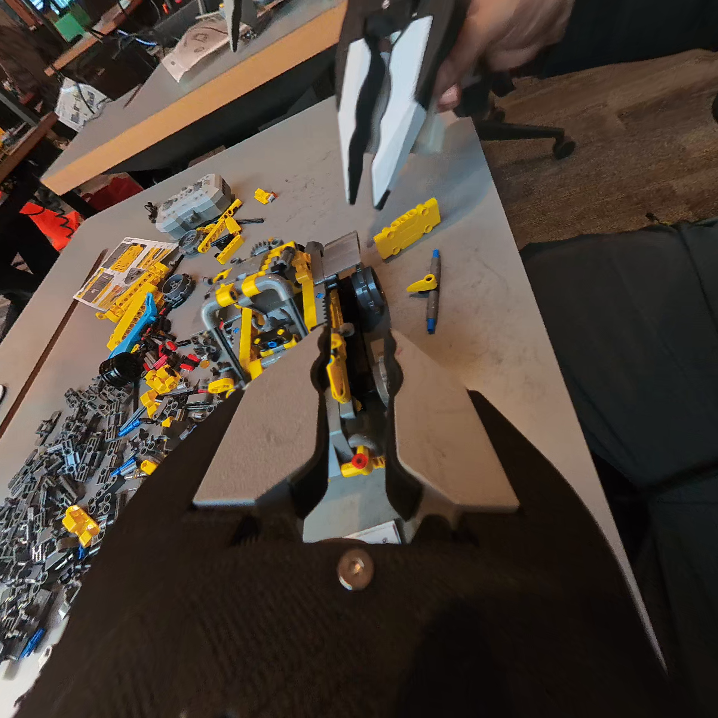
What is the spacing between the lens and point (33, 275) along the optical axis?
1826 mm

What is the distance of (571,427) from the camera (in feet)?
0.51

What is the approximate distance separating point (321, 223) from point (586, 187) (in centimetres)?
115.5

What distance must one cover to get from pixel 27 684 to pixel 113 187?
2.77m

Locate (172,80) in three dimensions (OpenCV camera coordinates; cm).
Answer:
(-33.6, -50.2, 54.3)

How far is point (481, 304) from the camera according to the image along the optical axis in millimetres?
207

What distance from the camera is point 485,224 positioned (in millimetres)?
236

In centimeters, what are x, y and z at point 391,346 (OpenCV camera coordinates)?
(1.3, -0.5, 11.8)

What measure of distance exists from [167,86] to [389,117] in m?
0.59

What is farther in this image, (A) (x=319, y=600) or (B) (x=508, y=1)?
(B) (x=508, y=1)

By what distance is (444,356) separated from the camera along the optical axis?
200 millimetres

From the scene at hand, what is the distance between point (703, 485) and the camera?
204 mm

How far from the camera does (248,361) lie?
0.593 feet

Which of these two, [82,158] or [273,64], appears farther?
[82,158]

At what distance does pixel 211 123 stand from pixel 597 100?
58.59 inches

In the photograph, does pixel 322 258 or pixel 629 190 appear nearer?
pixel 322 258

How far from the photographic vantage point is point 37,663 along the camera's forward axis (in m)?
0.21
